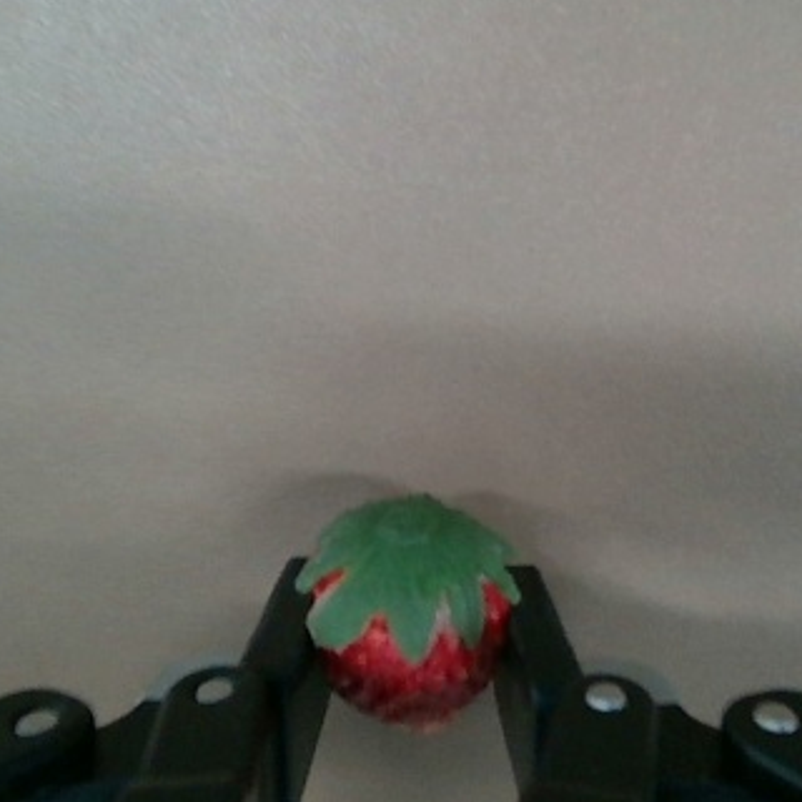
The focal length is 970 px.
Operator: To grasp the small red strawberry, what opening width is needed?
Robot: 31 mm.
